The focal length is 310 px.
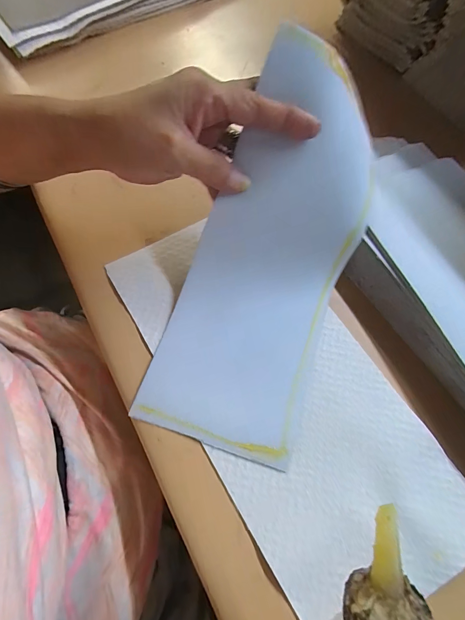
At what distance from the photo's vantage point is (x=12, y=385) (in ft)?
0.641

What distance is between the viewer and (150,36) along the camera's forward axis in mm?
376

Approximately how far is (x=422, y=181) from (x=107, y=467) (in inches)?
12.58

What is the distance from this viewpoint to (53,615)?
166 millimetres

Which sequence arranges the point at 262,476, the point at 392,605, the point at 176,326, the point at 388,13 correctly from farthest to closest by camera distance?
the point at 388,13 → the point at 176,326 → the point at 262,476 → the point at 392,605

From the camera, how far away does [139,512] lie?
221 mm

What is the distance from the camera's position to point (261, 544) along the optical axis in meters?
0.178

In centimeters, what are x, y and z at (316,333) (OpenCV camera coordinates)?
(6.2, 1.7, 22.5)

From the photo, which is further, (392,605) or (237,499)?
(237,499)

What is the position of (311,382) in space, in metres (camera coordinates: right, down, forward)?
(0.055, 0.050, 0.213)

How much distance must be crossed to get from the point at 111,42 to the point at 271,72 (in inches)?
11.87

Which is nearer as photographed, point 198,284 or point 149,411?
point 149,411

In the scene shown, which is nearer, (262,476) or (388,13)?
(262,476)

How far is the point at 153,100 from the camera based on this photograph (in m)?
0.162

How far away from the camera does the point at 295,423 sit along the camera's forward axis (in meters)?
0.203

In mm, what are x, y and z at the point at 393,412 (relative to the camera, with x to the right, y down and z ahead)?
(109, 69, 207)

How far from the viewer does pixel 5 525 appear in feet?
0.469

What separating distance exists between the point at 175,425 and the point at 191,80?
20.0 cm

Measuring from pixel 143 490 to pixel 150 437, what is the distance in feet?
0.197

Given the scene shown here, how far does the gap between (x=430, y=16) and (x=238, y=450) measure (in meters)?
0.409

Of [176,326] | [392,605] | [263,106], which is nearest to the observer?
[392,605]

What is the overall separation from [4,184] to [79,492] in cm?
21.6

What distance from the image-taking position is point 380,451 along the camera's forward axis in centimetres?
19.8
